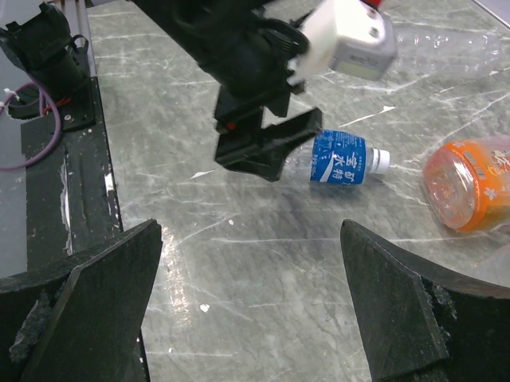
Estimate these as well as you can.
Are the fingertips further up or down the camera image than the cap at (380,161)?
down
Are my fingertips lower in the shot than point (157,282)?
nope
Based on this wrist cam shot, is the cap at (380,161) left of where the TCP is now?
nope
